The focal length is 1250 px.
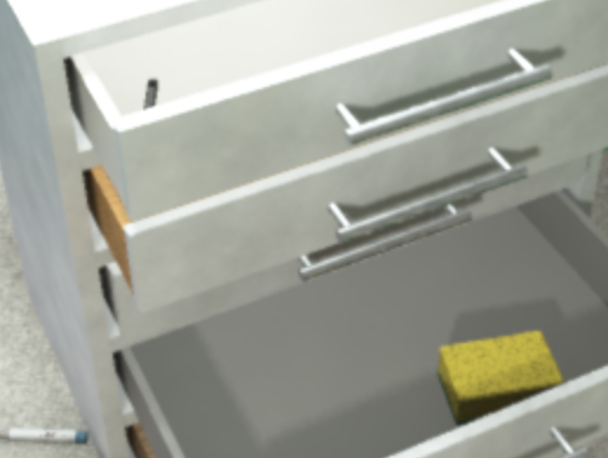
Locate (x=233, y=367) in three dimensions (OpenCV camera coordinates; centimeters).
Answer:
(-6.5, 12.6, 114.7)

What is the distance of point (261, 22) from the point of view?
100.7cm

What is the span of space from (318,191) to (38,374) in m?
0.51

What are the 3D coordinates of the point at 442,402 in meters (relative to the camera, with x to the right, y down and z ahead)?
(0.122, 0.153, 1.118)

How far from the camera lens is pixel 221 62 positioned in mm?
968

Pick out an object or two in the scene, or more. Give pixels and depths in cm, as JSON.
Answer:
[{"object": "sponge", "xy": [496, 374], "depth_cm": 109.2}]

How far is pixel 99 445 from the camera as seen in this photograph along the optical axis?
1.19 metres

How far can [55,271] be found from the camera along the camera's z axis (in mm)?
1093

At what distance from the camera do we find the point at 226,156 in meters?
0.84

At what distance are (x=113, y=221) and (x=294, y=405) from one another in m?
0.29

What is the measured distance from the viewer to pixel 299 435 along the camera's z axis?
109.4 centimetres

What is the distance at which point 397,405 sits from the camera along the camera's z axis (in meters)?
1.12

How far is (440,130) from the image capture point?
943 millimetres

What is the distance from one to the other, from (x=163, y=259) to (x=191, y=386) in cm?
26.6
